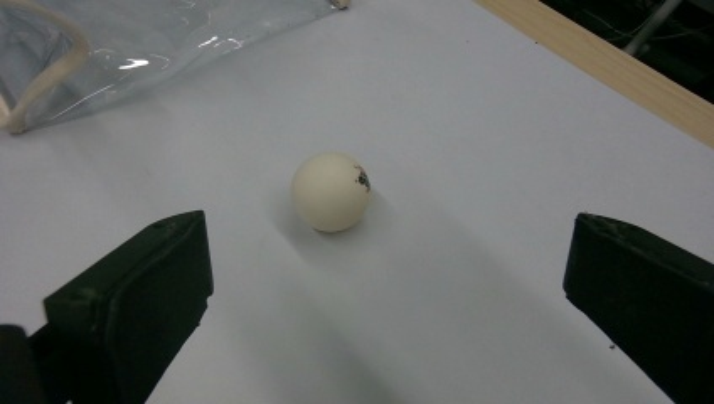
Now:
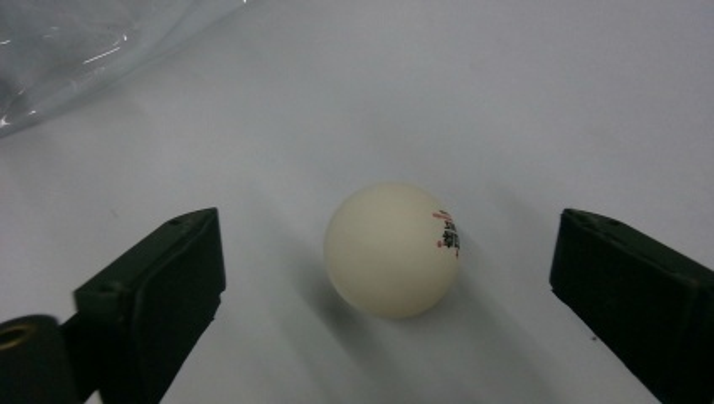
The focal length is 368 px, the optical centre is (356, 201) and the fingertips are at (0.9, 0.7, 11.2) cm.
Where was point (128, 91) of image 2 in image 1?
[157, 98]
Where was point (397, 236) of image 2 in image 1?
[332, 176]
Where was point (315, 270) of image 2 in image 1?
[286, 206]
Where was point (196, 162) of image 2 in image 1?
[205, 144]
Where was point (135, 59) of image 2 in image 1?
[165, 77]
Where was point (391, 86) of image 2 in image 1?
[338, 105]
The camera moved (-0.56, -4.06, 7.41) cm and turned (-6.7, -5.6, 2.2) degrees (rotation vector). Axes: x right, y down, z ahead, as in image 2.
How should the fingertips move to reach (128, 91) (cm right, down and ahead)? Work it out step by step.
Match in image 1: (157, 98)
Lens distortion: small
With the camera's turn undone = (157, 98) rotated by (6.7, 5.6, -2.2) degrees = (190, 63)
Disparity in x = 190 - 128 = 62 px
Pixels from centre = 190 - 356 = -166 px
Depth = (focal length * move right - pixels from centre * move ahead) / disparity = (368 * (-0.56) - (-166) * 7.41) / 62 = (-206.08 - (-1230.06)) / 62 = 1023.98 / 62 = 16.5 cm
Right of the camera = (x - centre x) * depth / focal length = (128 - 356) * 16.5 / 368 = -10.2 cm
Down from the camera = (y - centre y) * depth / focal length = (91 - 201) * 16.5 / 368 = -4.9 cm
Offset = (right, down, depth) - fingertips = (-10.2, -4.9, 16.5) - (0.9, 0.7, 11.2) = (-11.1, -5.6, 5.3) cm
Between the fingers? no
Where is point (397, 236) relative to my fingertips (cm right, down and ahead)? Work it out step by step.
Match in image 1: (332, 176)
Lens distortion: small
With the camera's turn undone = (332, 176) rotated by (6.7, 5.6, -2.2) degrees = (366, 133)
Disparity in y = 133 - 236 = -103 px
Pixels from centre = 133 - 201 = -68 px
Depth = (focal length * move down - pixels from centre * move ahead) / disparity = (368 * (-4.06) - (-68) * 7.41) / (-103) = (-1494.08 - (-503.88)) / (-103) = -990.2 / (-103) = 9.6 cm
Right of the camera = (x - centre x) * depth / focal length = (397 - 356) * 9.6 / 368 = 1.1 cm
Down from the camera = (y - centre y) * depth / focal length = (236 - 201) * 9.6 / 368 = 0.9 cm
Offset = (right, down, depth) - fingertips = (1.1, 0.9, 9.6) - (0.9, 0.7, 11.2) = (0.2, 0.2, -1.6) cm
Between the fingers? yes
